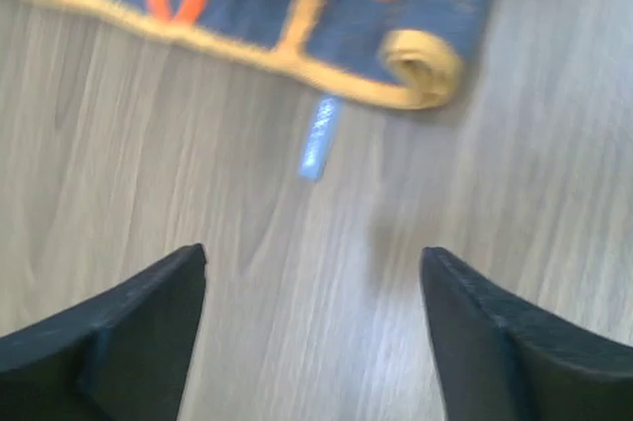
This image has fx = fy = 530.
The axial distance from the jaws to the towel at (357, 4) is 168mm.
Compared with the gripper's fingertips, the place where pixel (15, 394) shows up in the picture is lower.
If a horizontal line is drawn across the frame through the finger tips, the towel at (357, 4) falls above it.
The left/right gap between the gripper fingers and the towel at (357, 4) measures 19mm to the right.
